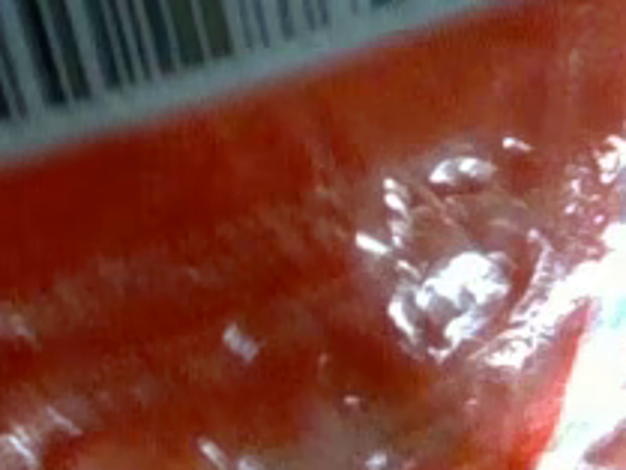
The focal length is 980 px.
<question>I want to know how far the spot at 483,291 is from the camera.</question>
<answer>7.2 centimetres.</answer>
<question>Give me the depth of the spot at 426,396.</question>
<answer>7.3 centimetres.</answer>
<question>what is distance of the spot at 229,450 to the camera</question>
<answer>6.6 centimetres.</answer>
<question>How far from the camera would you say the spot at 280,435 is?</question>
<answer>6.7 centimetres.</answer>
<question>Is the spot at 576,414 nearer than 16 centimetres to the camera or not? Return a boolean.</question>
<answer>True</answer>
